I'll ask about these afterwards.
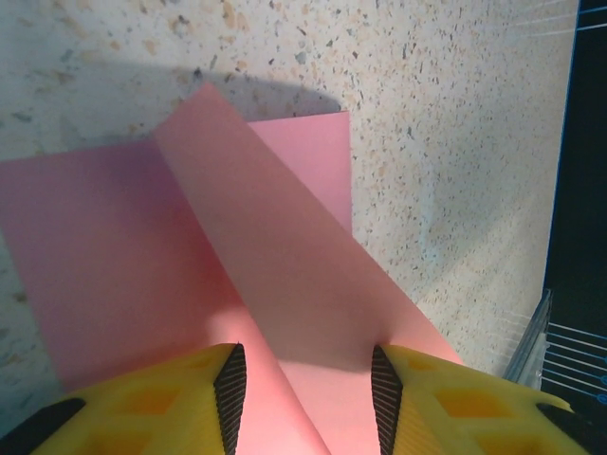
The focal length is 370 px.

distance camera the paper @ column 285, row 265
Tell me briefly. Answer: About 9.3 cm from the camera.
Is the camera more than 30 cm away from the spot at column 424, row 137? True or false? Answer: false
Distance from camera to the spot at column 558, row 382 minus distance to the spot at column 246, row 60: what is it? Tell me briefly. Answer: 51.8 cm more distance.
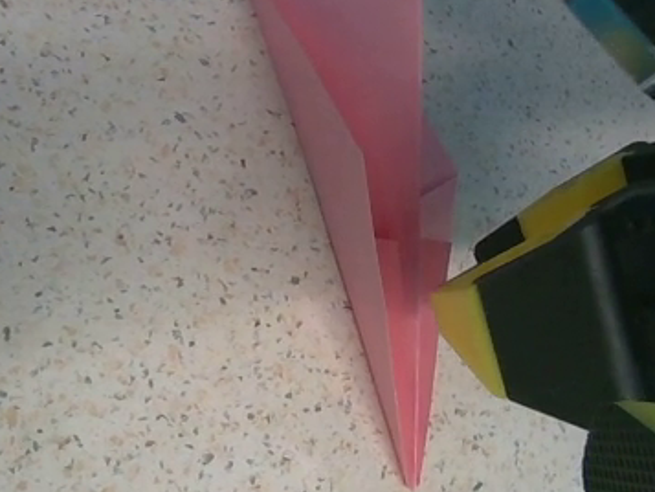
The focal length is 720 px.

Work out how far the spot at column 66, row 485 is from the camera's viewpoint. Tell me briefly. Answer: Maybe 21.7 cm.
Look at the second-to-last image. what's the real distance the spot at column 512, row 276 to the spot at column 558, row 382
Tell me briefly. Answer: Somewhere around 39.7 cm.
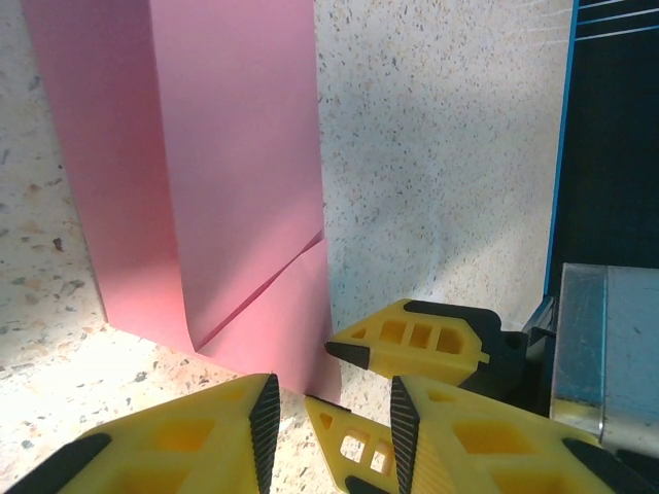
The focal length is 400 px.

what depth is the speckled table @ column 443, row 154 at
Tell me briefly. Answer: About 26.2 cm.
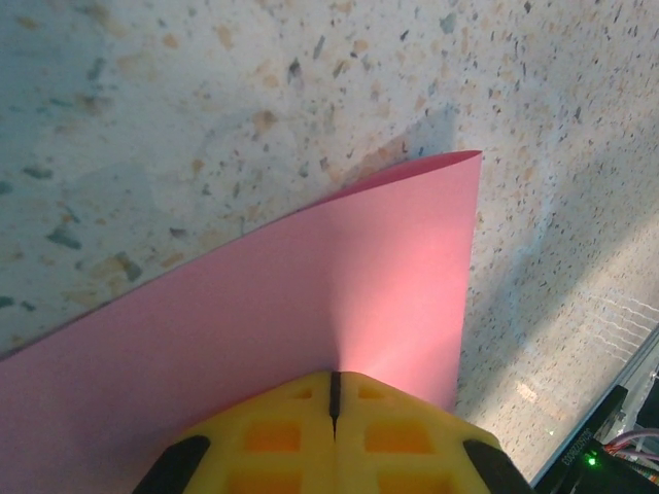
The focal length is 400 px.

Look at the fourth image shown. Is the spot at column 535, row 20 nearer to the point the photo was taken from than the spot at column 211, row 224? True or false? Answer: false
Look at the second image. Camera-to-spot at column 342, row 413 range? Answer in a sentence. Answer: The camera is 27.2 cm from the spot at column 342, row 413.
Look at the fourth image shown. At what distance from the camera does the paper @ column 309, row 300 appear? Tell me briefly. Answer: It's 7.7 cm away.
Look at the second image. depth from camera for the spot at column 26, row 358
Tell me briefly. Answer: It's about 21.6 cm away.
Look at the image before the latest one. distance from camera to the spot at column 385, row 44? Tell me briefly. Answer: Roughly 19.6 cm.
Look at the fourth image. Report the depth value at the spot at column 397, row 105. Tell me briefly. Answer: It's roughly 7.5 cm from the lens.
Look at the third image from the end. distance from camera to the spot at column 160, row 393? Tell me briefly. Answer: About 23.7 cm.
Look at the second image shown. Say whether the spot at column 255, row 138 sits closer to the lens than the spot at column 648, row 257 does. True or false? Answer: false
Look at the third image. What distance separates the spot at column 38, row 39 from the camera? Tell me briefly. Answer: 9.2 cm, roughly.
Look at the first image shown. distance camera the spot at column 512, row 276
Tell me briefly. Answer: 35.8 cm, roughly.
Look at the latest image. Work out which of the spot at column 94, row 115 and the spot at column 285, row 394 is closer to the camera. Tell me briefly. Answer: The spot at column 94, row 115 is in front.
